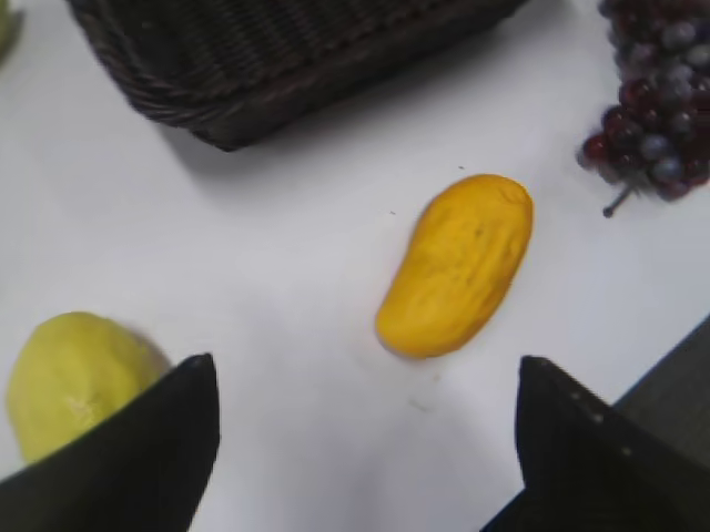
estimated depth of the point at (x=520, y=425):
0.117 m
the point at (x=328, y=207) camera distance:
0.343 m
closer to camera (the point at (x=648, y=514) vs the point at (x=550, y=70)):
The point at (x=648, y=514)
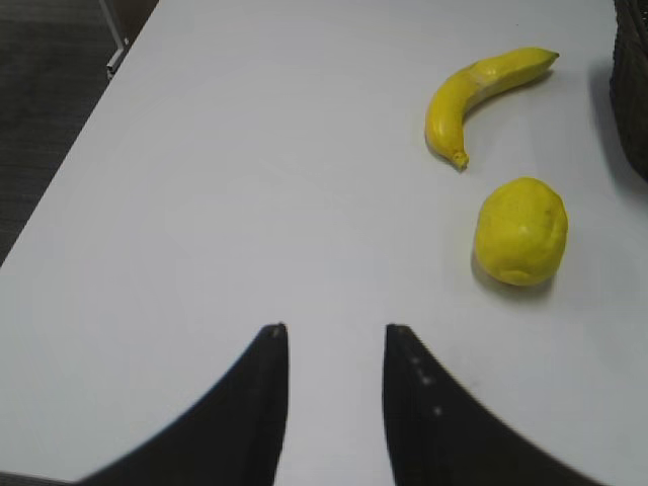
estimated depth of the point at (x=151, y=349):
0.379 m
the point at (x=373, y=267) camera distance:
0.413 m
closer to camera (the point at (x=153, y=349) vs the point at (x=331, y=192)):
The point at (x=153, y=349)
